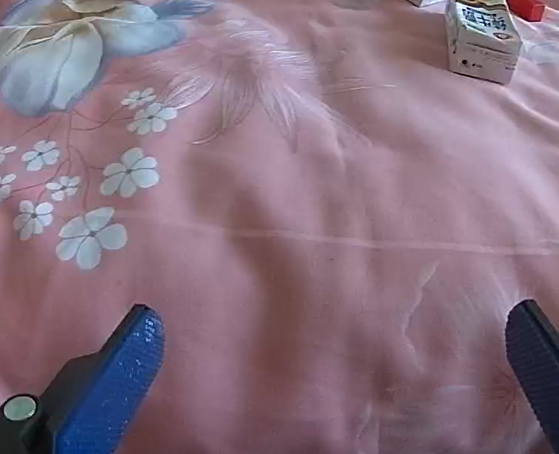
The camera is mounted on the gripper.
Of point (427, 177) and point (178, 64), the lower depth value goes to point (427, 177).
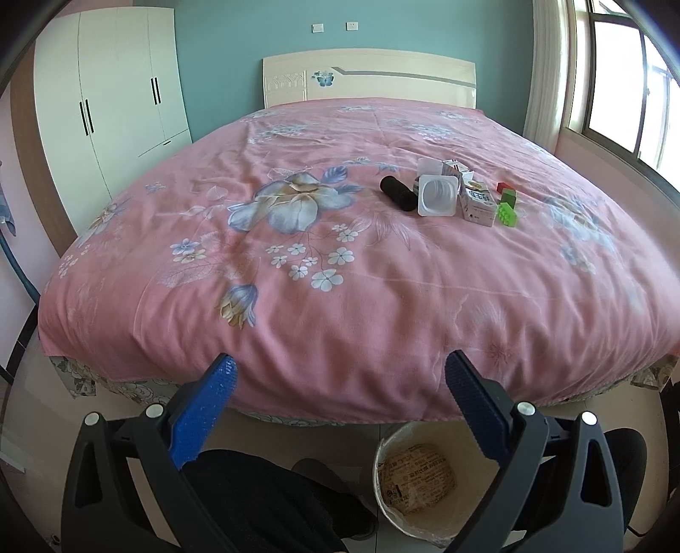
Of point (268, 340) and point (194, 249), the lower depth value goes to point (268, 340).
